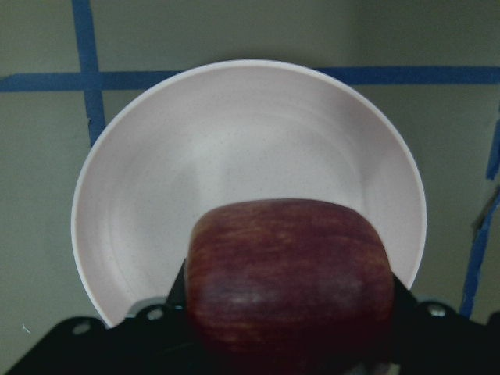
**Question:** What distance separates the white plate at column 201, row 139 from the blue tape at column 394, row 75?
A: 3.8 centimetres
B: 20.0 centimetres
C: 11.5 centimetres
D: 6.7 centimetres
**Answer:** C

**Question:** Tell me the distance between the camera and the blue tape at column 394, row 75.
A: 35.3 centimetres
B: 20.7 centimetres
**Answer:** B

